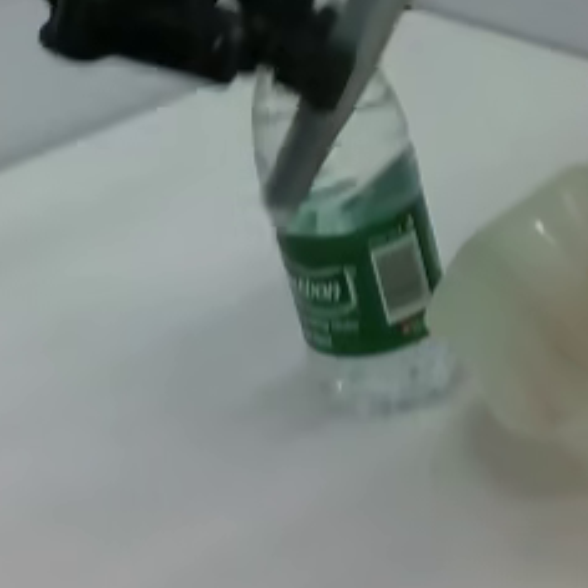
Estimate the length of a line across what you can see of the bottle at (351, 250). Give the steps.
Real size ≈ 5.7 cm
Opposite edges: (284, 266), (429, 232)
Size in the image = sqrt((429 - 284)^2 + (266 - 232)^2) = 149 px
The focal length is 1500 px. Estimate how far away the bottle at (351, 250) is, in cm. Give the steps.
Depth = focal length * real size / size in the image = 1500 * 5.7 / 149 = 57.4 cm
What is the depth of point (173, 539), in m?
0.550
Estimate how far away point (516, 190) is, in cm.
74.6
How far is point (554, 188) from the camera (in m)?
0.607
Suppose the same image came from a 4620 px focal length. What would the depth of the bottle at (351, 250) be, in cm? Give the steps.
Depth = focal length * real size / size in the image = 4620 * 5.7 / 149 = 176.7 cm
